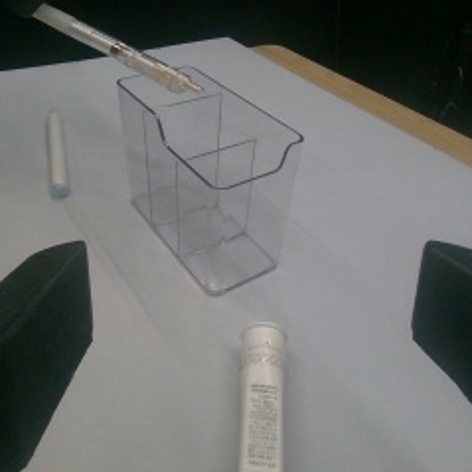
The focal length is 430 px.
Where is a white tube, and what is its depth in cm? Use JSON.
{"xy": [263, 336], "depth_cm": 23.1}
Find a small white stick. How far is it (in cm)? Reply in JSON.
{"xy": [60, 190], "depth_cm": 35.6}
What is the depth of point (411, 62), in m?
1.639
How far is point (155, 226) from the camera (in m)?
0.322
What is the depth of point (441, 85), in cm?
173.1
